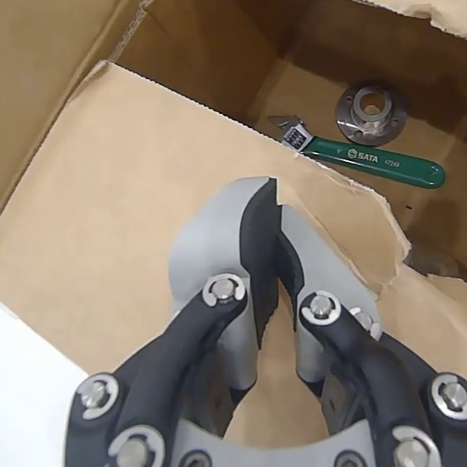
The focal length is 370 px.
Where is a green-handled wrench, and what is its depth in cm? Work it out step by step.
Pixel: (372, 157)
Edges: (282, 130), (444, 182)
Apparent span = √((444 − 282)² + (182 − 130)²) = 170 px
Actual span ≈ 13.4 cm
Depth = focal length × actual span ÷ apparent span = 370 × 13.4 ÷ 170 = 29.2 cm
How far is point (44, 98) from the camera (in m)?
0.165
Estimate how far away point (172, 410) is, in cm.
6.8
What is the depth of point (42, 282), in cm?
15.6
